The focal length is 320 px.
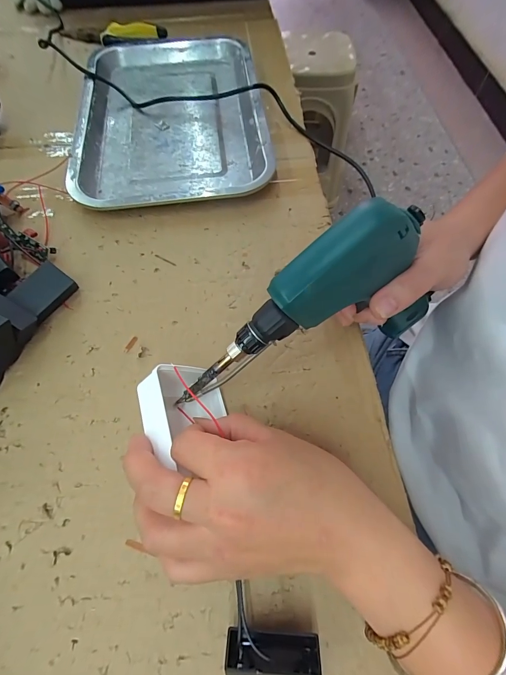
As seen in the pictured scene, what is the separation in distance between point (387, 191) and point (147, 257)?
1.534m

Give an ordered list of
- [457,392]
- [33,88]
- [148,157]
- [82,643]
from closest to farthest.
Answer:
[82,643], [457,392], [148,157], [33,88]

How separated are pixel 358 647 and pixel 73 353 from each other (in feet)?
0.903

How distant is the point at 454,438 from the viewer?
0.748 ft

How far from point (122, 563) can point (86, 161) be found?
14.72 inches

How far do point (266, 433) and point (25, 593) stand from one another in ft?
0.579

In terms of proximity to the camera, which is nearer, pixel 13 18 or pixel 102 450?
pixel 102 450

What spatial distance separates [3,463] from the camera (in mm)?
224

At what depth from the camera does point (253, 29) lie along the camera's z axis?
0.490 meters

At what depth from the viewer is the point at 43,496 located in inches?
8.48

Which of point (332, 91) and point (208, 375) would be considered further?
point (332, 91)

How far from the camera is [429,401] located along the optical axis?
26.7 centimetres

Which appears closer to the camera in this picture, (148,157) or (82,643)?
(82,643)

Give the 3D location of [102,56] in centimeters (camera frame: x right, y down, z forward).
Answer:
(-20.2, -37.5, 43.3)

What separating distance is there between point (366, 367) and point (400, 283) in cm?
7.5

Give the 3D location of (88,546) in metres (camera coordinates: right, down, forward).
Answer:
(-0.106, 0.134, 0.202)

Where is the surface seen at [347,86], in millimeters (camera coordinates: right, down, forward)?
(308, -822, 1069)

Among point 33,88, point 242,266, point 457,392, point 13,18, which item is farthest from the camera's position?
point 13,18

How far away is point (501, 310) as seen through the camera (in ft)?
0.655

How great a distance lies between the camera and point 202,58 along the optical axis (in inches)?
17.71

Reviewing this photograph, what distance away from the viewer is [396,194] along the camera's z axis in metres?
1.510

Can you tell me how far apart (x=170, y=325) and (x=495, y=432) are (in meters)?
0.239

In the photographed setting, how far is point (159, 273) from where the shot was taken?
11.64 inches
